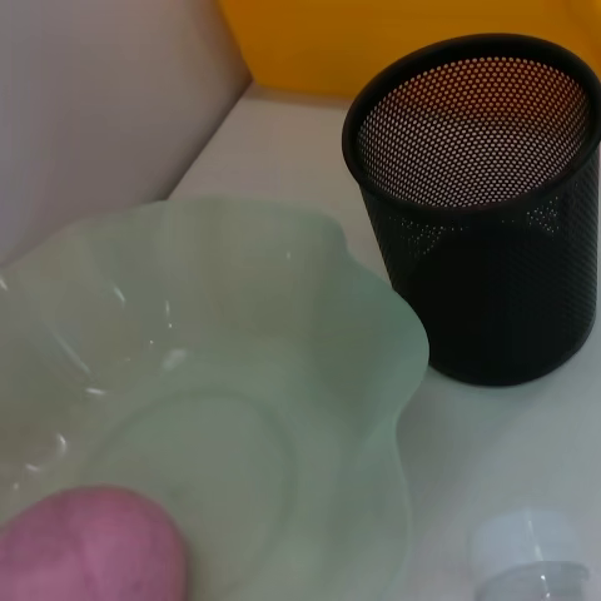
Check whether the width of the pen holder is under 10 cm. Write 1 for yes and 0 for no.
=> 1
Tell me the distance from the camera to the pen holder.
=> 21.9 cm
What is the distance between the bottle cap at (534, 552) and the pen holder at (481, 213), measured point to point?
=> 11.9 cm
How long is the pen holder from one end to the other?
=> 12.7 cm
